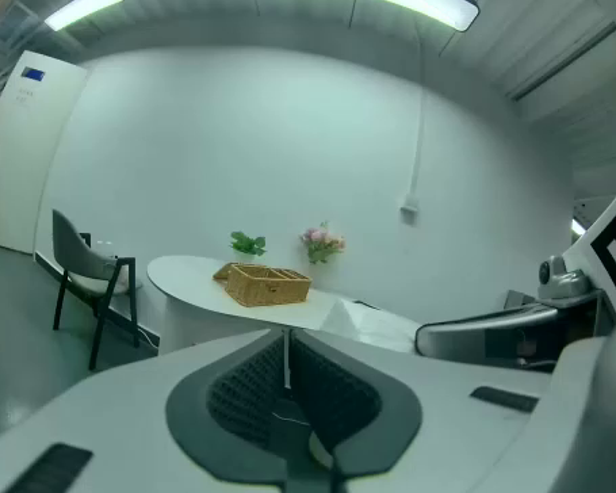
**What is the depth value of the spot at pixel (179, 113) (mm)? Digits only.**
1071

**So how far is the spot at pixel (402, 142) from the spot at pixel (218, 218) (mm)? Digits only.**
1196

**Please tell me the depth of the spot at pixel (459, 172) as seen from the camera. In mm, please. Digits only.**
1129

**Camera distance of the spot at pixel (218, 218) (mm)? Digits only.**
1107

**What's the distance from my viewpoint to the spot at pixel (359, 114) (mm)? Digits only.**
1096

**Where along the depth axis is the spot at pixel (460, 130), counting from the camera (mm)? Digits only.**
1117

